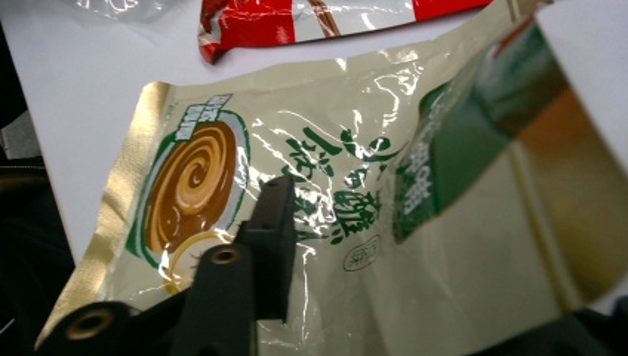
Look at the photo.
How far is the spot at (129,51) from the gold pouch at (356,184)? 17.8 cm
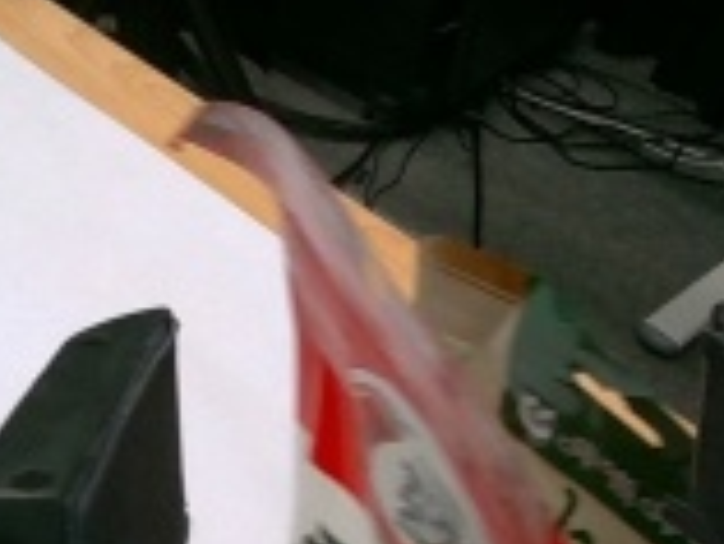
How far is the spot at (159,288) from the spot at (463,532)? 31.1 cm
